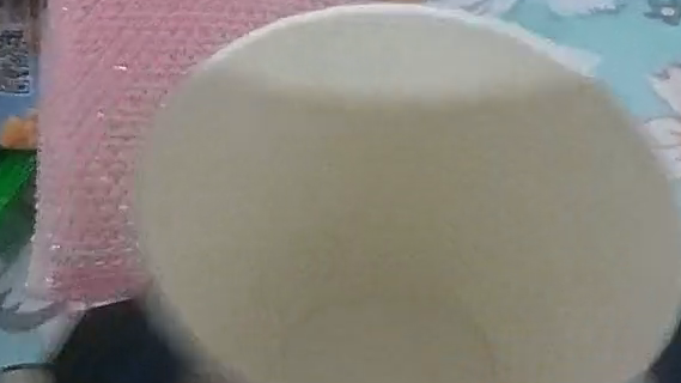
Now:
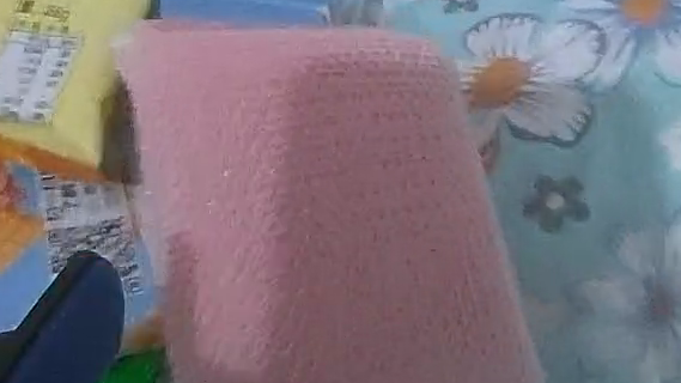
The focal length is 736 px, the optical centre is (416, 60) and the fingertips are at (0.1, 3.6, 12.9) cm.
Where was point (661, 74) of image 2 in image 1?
[550, 10]
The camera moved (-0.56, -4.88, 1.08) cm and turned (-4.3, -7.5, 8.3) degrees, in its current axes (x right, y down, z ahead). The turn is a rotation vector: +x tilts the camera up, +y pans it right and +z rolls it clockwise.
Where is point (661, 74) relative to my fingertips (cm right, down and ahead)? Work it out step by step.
Same point in image 1: (550, 10)
Lens distortion: small
With the camera's turn undone = (550, 10) rotated by (4.3, 7.5, -8.3) degrees = (641, -75)
Shift in y = -75 - 74 = -149 px
Pixels from centre = -75 - 60 = -135 px
Depth = (focal length * move down - pixels from centre * move ahead) / shift = (736 * (-4.88) - (-135) * 1.08) / (-149) = (-3591.68 - (-145.8)) / (-149) = -3445.88 / (-149) = 23.1 cm
Right of the camera ≈ 8.0 cm
Down from the camera ≈ 0.5 cm
From the fingertips = (right, down, depth) - fingertips = (8.0, 0.5, 23.1) - (0.1, 3.6, 12.9) = (7.9, -3.1, 10.2) cm
Between the fingers? no
